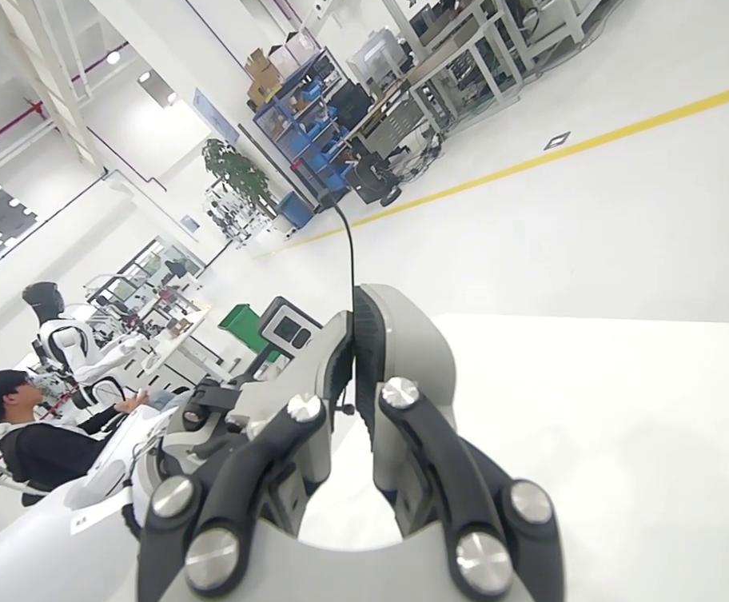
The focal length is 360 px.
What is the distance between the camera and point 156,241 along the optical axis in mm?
5754

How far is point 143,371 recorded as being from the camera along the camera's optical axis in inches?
101.11

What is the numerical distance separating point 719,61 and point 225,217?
5.691 meters

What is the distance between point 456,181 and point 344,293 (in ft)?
4.170

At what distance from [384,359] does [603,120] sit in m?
2.588

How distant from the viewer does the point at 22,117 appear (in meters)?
5.254

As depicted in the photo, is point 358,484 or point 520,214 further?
point 520,214

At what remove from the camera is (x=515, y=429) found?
1.179 ft

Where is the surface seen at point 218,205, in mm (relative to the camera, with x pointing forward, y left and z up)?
(5814, 2425, 1565)

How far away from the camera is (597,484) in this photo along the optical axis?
0.284 metres

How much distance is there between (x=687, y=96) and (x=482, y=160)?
126.2 centimetres

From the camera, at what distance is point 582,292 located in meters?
1.359

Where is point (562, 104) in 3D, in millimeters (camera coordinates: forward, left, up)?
(2576, -1377, 1372)

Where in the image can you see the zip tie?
[351,256]

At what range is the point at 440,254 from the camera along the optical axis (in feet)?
7.392

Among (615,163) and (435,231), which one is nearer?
(615,163)

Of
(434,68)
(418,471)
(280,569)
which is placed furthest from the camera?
(434,68)

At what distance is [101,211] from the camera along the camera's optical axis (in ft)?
18.445
